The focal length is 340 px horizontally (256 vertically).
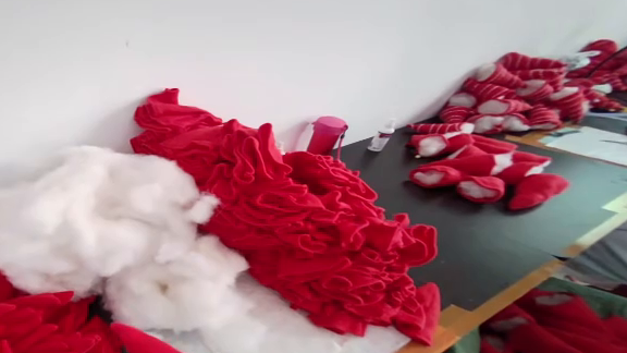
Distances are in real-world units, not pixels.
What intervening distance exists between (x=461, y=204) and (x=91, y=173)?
0.984 metres

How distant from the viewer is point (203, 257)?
1.608 feet

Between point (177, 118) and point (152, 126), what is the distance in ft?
0.160

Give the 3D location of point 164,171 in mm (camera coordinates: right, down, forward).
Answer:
(-197, -14, 481)

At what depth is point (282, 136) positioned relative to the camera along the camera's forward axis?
1.056m

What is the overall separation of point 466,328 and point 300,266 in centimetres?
32.0

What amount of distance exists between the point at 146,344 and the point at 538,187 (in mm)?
1090

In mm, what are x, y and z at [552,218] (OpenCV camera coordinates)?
(470, 134, 1100)

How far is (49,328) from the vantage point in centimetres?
35.3

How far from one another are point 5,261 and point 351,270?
0.525 meters

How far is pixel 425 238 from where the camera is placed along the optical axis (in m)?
0.674

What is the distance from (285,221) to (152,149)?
282 millimetres

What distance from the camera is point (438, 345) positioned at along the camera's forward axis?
673 mm

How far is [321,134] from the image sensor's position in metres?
1.046

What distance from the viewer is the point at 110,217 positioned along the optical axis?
1.438 feet

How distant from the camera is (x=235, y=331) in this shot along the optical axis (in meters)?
0.506

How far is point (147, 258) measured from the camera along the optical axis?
0.462 meters

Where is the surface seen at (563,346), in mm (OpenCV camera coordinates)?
(532, 545, 1148)
